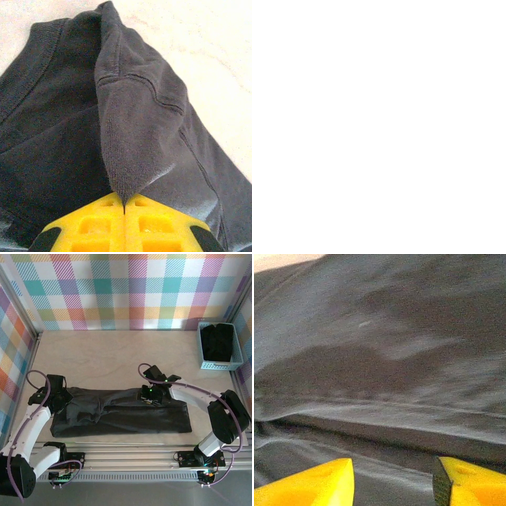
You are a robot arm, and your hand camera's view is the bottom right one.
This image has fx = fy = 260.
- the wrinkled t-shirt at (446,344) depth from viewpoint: 5.1 in
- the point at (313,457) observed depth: 8.1 in
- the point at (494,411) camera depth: 5.0 in
